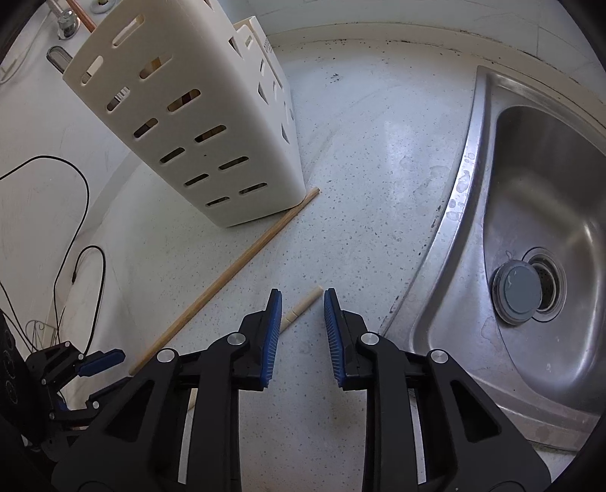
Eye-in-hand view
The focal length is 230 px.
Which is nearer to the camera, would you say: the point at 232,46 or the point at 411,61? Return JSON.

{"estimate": "point at 232,46"}

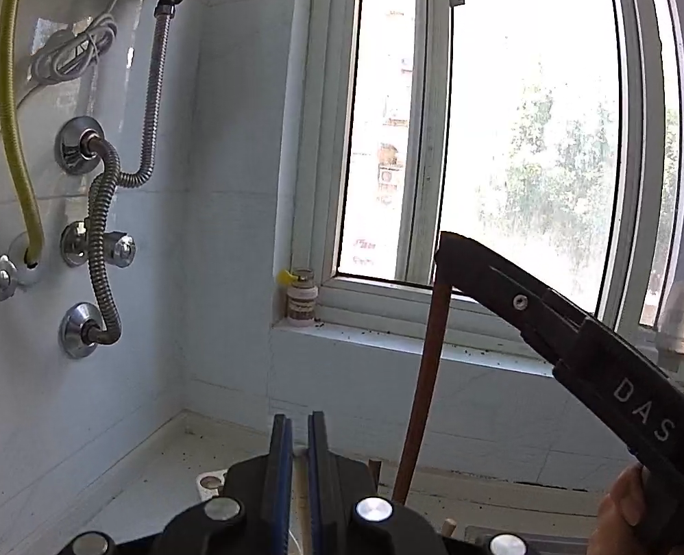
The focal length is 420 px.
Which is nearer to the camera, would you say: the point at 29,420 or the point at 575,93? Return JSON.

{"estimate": "point at 29,420"}

